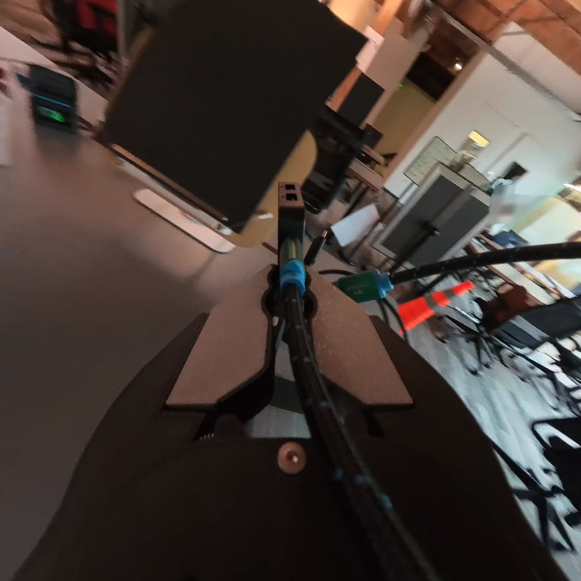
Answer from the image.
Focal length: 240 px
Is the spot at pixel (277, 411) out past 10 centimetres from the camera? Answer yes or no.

yes

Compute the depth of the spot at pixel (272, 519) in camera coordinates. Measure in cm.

4.2 centimetres

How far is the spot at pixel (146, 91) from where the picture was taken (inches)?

15.6 inches

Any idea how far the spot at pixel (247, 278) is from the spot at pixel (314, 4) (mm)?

524 millimetres

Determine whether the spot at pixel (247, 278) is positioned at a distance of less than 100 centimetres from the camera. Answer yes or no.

yes

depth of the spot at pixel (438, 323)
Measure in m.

2.666 metres

